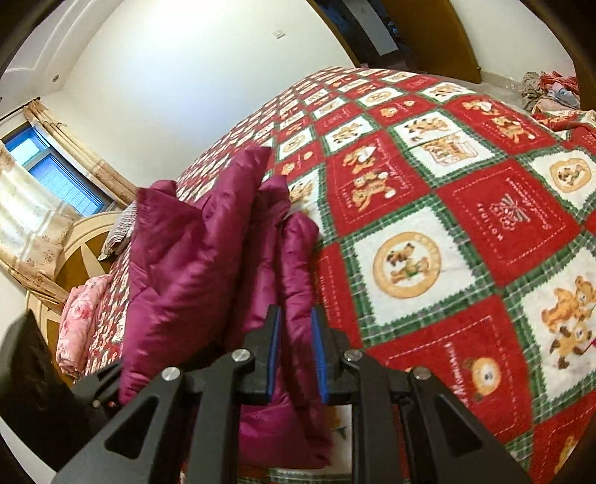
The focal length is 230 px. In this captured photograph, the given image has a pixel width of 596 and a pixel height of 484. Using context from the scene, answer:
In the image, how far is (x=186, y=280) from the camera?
12.6 centimetres

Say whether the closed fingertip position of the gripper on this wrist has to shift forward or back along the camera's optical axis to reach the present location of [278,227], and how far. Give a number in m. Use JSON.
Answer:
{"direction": "forward", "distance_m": 0.067}

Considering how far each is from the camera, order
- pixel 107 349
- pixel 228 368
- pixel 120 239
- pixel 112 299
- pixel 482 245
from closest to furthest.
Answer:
1. pixel 228 368
2. pixel 482 245
3. pixel 107 349
4. pixel 112 299
5. pixel 120 239

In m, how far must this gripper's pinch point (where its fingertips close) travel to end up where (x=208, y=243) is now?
0.072

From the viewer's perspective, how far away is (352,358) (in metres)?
0.071

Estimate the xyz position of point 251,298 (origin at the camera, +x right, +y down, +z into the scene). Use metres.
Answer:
(-0.029, 0.032, 0.158)

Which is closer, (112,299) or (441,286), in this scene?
(441,286)

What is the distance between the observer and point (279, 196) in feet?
0.712

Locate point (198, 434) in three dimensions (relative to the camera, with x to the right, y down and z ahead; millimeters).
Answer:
(-23, 45, 39)

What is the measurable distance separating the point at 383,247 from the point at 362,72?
0.649m

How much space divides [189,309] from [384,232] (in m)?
0.153

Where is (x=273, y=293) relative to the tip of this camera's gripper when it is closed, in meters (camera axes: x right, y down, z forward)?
(-0.014, -0.008, 0.029)

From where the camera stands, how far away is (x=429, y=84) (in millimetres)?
266

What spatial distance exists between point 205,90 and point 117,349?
84.69 inches

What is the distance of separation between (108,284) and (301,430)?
4.291 ft

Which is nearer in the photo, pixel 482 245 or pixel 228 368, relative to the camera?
pixel 228 368

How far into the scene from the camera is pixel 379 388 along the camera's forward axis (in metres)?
0.057

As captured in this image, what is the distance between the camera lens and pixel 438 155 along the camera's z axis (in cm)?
17.8

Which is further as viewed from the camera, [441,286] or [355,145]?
[355,145]

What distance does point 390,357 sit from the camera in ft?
0.386

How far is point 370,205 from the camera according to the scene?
0.200m

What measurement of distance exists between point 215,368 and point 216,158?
905 millimetres

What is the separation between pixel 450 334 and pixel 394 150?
20.4 centimetres

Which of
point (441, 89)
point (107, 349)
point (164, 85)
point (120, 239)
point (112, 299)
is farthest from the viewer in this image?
point (164, 85)

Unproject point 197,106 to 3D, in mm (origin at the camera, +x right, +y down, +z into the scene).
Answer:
(-895, -1378, 1702)

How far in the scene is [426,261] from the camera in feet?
0.450

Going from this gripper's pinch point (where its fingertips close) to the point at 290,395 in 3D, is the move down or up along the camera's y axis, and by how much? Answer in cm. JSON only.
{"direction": "down", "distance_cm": 4.9}
